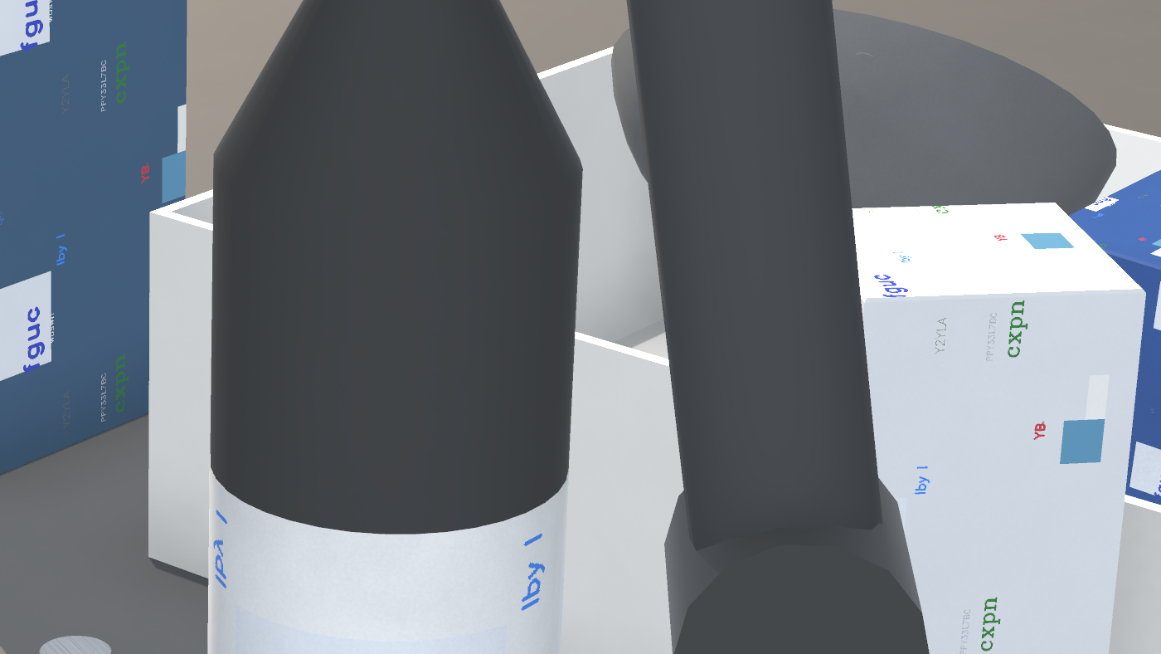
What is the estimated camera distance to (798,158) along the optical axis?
0.744 metres

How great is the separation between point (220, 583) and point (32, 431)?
403mm

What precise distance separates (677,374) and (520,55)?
136 millimetres

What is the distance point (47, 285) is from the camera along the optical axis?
1.290 metres

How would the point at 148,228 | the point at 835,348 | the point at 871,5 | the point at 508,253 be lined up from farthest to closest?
the point at 871,5, the point at 148,228, the point at 508,253, the point at 835,348

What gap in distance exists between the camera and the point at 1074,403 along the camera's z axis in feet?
3.051

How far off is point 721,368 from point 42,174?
0.559m

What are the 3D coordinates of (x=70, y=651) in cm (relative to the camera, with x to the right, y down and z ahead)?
(-15.8, 10.1, 116.3)

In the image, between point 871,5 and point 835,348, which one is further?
point 871,5

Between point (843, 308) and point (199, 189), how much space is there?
0.857 m

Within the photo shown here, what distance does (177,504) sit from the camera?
1223mm

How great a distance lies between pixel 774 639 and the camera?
2.522 ft

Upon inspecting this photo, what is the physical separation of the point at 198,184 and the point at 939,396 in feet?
2.373

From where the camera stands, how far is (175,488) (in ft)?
4.007

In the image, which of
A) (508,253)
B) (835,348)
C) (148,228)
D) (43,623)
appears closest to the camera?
(835,348)

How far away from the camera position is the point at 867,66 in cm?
117.1

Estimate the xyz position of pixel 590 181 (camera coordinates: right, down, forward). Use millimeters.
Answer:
(4, -54, 1393)

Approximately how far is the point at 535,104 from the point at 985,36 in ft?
3.315

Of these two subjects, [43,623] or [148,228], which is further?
[148,228]

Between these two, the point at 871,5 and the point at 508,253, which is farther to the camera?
the point at 871,5

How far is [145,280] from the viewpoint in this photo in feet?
4.371

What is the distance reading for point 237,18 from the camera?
183.3 centimetres

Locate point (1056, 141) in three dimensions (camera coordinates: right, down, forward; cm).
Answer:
(15.1, -5.9, 119.5)
